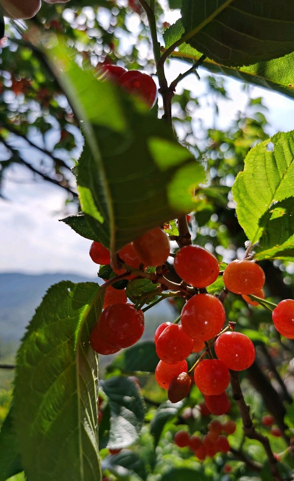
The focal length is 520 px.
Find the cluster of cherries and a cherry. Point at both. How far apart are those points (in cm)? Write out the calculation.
Cluster of cherries: at (208, 439), depth ~ 58.1 cm
Cherry: at (203, 316), depth ~ 21.0 cm
Offset across the image ~ 19.8 cm
Depth offset = 58.1 - 21.0 = 37.1 cm
Straight-line distance = sqrt(offset across the image**2 + depth offset**2) = sqrt(19.8**2 + 37.1**2) = 42.1 cm
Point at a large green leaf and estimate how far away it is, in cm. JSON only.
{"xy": [126, 161], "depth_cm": 14.9}
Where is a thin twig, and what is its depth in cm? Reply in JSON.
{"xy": [188, 72], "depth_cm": 22.7}
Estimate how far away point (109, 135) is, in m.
0.144
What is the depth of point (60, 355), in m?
0.209
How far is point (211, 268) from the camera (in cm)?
20.3
